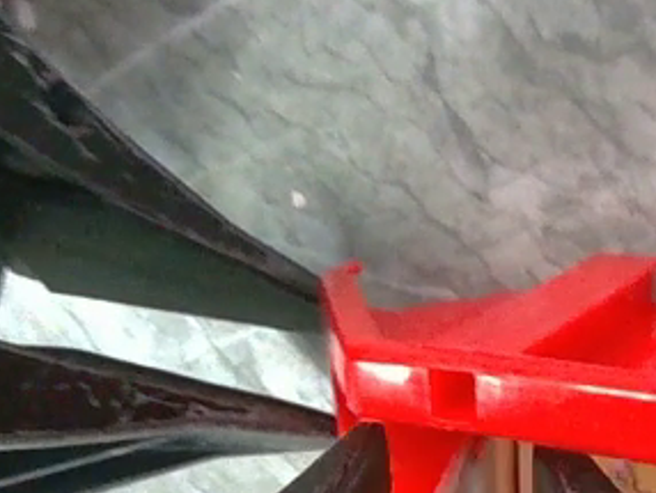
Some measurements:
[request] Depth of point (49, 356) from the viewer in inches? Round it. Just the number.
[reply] 6
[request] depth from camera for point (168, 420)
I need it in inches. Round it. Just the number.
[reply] 7
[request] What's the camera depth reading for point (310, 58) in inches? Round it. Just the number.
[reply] 8
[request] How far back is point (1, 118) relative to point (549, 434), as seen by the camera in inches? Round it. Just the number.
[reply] 2
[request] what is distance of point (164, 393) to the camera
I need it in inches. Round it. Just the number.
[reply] 7
